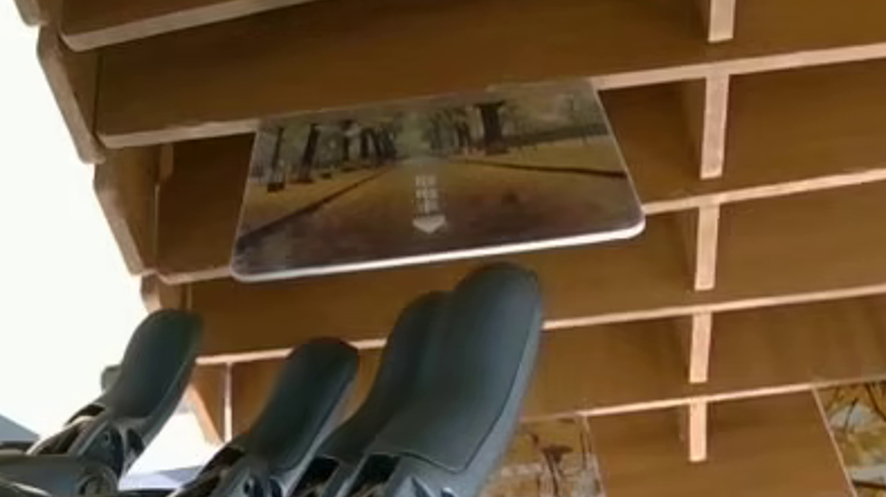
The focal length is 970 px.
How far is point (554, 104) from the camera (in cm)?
15.2
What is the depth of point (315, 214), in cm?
13.9
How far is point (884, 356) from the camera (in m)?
0.195
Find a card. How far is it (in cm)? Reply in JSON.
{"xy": [468, 176], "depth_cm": 14.0}
